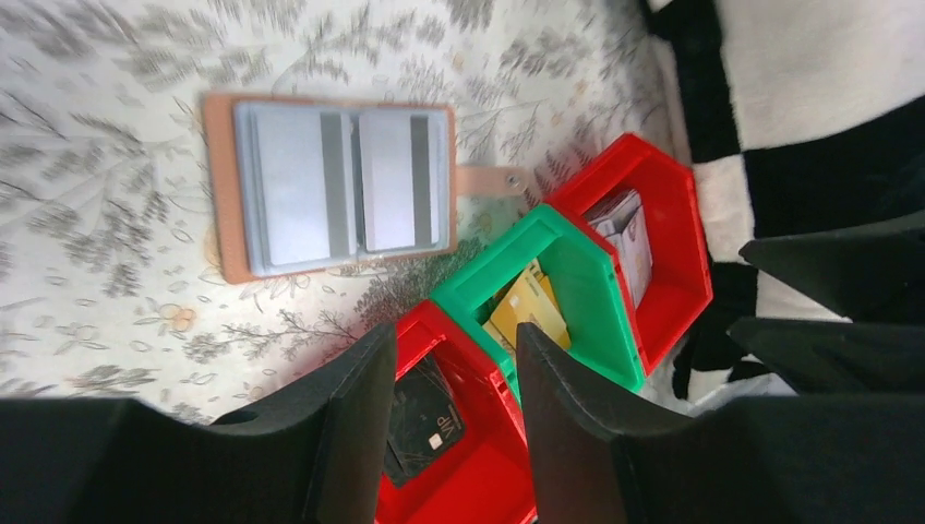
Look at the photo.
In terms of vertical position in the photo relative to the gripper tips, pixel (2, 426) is further down.
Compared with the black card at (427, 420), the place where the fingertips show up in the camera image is higher.
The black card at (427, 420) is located 21.9cm from the end effector's fingertips.
